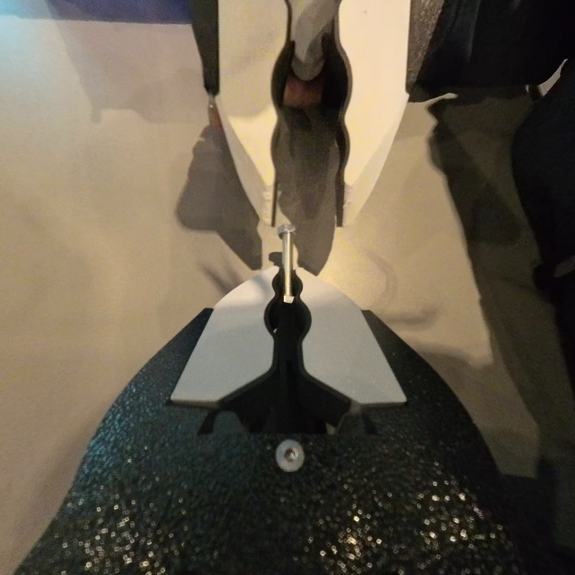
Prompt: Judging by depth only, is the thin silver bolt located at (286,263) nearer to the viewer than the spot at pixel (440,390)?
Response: No.

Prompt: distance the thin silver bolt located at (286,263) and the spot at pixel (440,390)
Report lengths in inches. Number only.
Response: 3.3

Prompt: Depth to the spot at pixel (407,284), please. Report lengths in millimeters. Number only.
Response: 153

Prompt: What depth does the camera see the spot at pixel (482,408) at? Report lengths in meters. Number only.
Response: 0.136

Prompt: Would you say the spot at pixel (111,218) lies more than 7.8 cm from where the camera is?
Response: Yes.

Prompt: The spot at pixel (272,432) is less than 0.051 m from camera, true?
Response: No.

